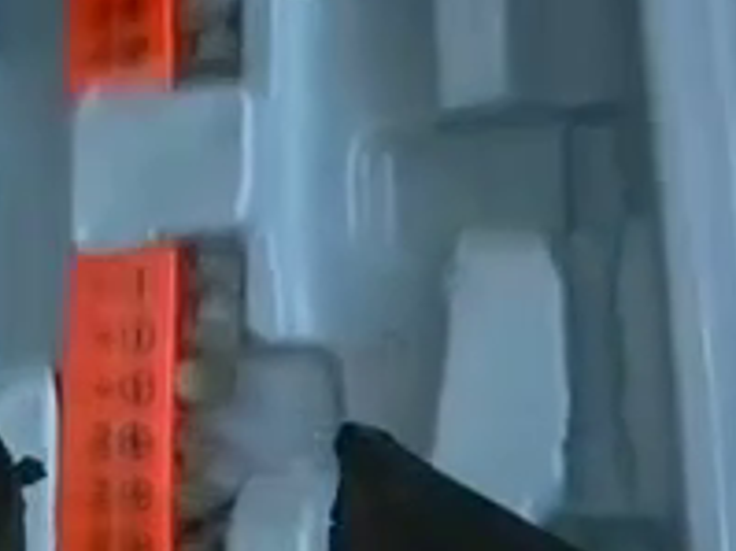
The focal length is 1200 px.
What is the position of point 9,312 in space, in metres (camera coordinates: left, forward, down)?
(0.058, 0.188, 0.006)

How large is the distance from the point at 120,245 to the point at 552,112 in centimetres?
6.4

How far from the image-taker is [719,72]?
0.16 m

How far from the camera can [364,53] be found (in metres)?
0.18

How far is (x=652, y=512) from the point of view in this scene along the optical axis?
0.16 meters

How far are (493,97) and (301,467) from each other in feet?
0.19

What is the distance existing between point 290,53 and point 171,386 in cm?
5.3

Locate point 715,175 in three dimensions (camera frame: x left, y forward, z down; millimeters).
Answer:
(-40, 157, -12)

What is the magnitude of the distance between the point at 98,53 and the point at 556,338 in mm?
81

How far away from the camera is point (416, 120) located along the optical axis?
17.9cm

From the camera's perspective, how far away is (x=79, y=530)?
0.17 metres

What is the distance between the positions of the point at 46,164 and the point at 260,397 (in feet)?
0.18

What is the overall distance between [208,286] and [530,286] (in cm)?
4.5

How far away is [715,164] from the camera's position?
0.16 metres

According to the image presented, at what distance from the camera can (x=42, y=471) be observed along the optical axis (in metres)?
0.18

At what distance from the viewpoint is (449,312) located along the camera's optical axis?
170 mm

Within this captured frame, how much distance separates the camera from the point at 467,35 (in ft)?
0.58

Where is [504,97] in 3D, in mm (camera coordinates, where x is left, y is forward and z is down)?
(-17, 173, -24)
